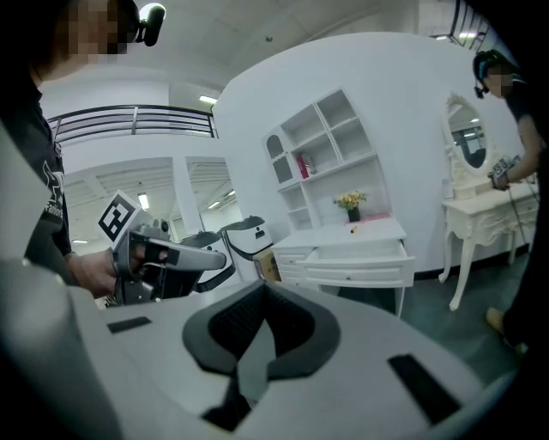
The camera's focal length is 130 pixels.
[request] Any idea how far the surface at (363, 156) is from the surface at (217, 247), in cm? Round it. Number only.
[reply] 150
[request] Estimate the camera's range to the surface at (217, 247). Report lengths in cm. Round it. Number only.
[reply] 121
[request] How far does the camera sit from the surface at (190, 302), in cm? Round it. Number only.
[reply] 7
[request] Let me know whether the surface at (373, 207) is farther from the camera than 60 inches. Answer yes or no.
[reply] no
